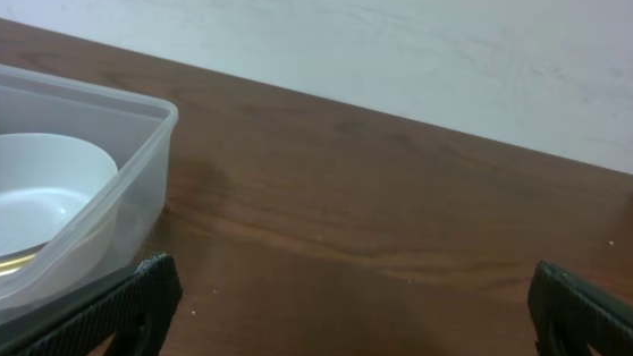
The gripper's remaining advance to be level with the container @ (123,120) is 193 millimeters.
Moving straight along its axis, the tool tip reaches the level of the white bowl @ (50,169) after 165 millimeters.
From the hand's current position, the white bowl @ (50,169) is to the left.
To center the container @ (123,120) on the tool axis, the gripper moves 175 millimeters left and 23 millimeters down.
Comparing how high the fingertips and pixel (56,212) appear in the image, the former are lower.
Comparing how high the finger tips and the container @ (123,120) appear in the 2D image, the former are lower.
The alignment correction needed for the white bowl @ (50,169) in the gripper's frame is 220 millimeters left and 51 millimeters down.
